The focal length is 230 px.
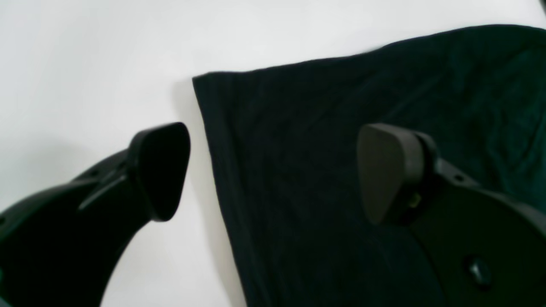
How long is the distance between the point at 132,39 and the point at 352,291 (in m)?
0.317

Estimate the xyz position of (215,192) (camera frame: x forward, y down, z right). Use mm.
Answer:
(210, 33, -57)

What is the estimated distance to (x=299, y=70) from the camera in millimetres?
226

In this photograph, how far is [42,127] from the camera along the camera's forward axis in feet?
0.718

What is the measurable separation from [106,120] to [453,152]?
1.067 ft

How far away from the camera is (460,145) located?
0.714 feet

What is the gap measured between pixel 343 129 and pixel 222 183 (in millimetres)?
125

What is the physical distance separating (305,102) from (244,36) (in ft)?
0.299

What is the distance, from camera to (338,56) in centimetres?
22.9

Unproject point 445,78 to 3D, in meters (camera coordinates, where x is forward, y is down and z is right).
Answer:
(0.234, -0.079, 0.170)

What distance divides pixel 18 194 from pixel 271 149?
23.6 centimetres

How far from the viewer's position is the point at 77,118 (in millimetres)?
220

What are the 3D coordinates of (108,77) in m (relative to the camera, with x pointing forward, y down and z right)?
(0.226, -0.077, -0.167)

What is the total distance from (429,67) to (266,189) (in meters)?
0.204

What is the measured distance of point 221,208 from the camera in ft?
0.680

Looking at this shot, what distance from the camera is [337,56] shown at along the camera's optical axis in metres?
0.229

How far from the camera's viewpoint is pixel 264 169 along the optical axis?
0.708 feet

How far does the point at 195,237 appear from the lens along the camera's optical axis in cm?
20.4
